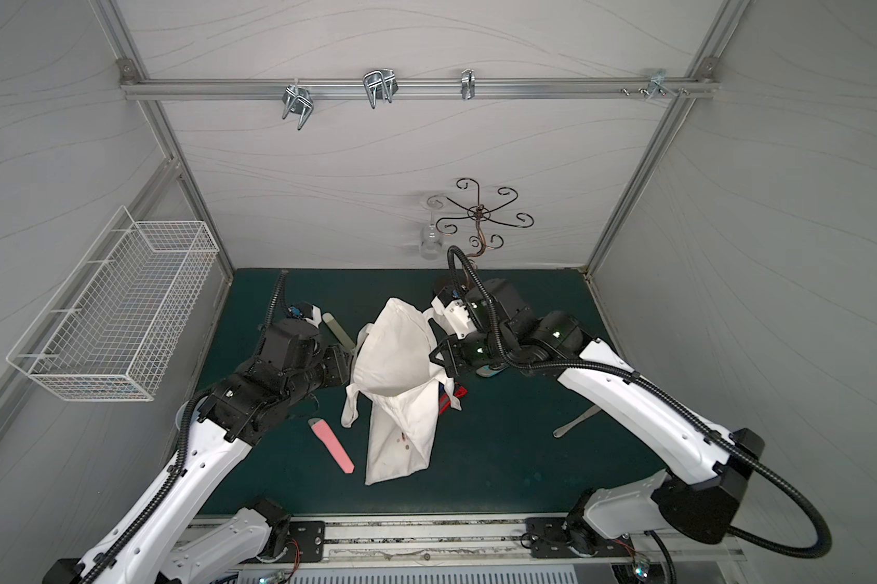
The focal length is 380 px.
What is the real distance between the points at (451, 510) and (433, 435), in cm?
19.0
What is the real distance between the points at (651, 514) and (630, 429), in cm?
15.2
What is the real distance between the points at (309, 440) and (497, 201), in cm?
74.0
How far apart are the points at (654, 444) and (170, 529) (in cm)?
54.5
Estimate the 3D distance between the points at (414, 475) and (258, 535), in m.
0.30
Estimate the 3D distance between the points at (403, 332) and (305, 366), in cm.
36.9
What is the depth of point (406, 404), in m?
0.67
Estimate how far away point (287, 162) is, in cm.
98.6
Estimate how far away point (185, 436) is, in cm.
43.4
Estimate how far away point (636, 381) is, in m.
0.45
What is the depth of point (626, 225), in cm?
110.9
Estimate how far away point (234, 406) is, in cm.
46.3
